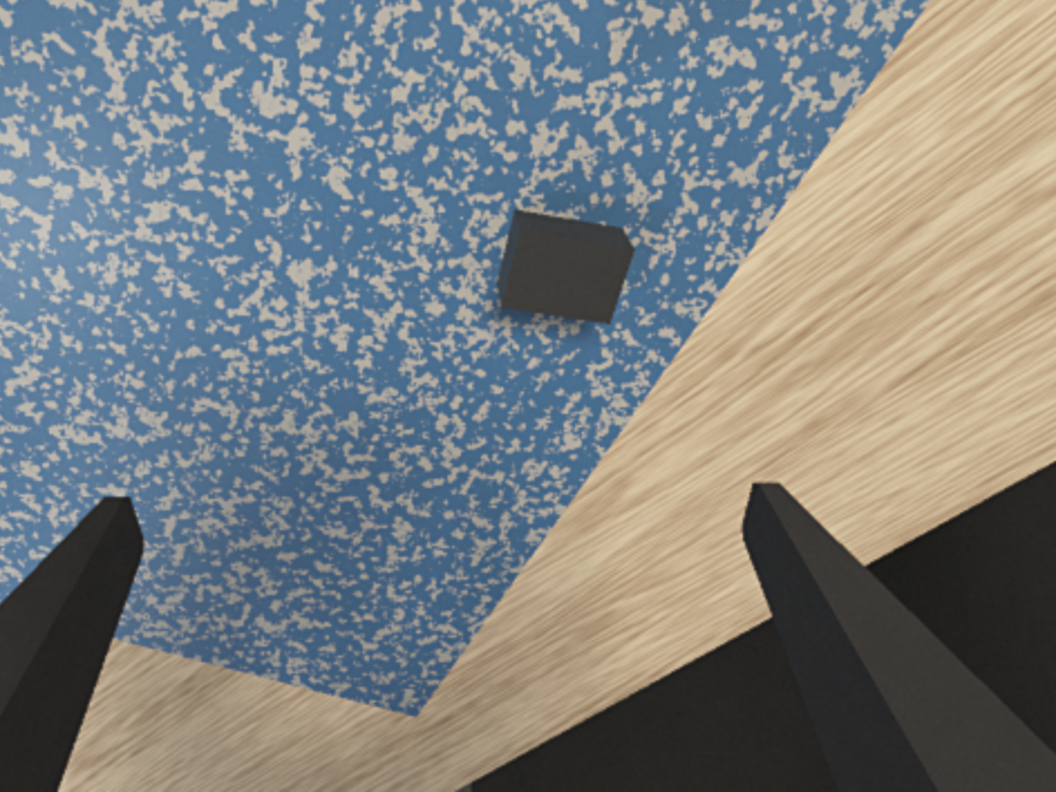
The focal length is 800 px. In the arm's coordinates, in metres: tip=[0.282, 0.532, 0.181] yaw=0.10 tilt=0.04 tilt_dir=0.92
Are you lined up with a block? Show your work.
Block: pixel (564, 267)
Going straight down, the gripper lands at: (430, 235)
Gap right in the image ≈ 0.038 m
Gap up in the image ≈ -0.004 m
Image right, in the arm's axes = (cos(yaw), sin(yaw)) = (cos(0.10), sin(0.10)) = (0.995, 0.100)
Image up, in the arm's axes = (-sin(yaw), cos(yaw)) = (-0.100, 0.995)
Move = gap right × image right + gap up × image up = 0.038 × (0.995, 0.100) + (-0.004) × (-0.100, 0.995) = (0.038, 0.000) m
Target = tip + move = (0.282, 0.532) + (0.038, 0.000) = (0.320, 0.532) m
Distance to move = √(0.038² + 0.000²) = 0.038 m
Lined up (within 0.02 m)? 0.038 ≥ 0.02, so no
